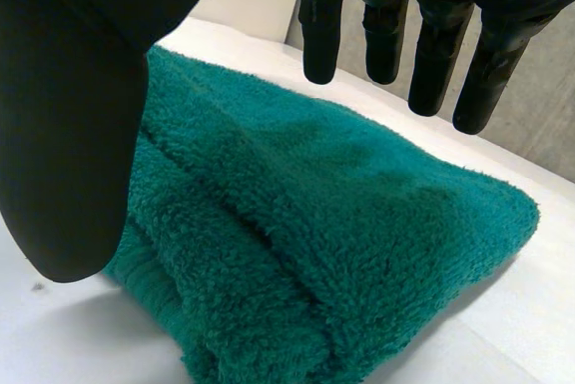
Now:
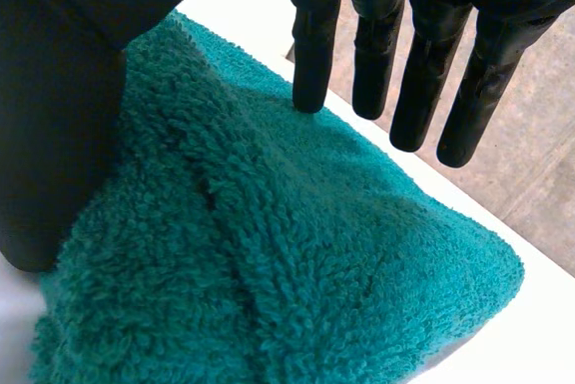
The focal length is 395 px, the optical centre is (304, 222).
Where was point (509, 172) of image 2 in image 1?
[525, 110]
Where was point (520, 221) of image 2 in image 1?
[543, 155]
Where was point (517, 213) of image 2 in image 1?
[539, 148]
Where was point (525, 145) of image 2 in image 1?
[536, 79]
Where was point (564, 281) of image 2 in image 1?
out of view
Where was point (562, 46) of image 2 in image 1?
out of view
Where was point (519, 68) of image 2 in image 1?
hidden
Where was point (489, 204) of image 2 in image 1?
[510, 145]
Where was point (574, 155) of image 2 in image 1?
out of view
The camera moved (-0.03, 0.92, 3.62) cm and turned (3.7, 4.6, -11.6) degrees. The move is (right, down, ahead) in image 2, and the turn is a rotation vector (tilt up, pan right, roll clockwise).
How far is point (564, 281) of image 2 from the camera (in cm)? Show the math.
In image 1: out of view, so can't triangulate
Depth ≈ 48.8 cm
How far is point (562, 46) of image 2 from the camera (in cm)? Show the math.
In image 1: out of view, so can't triangulate
Depth ≈ 57.3 cm
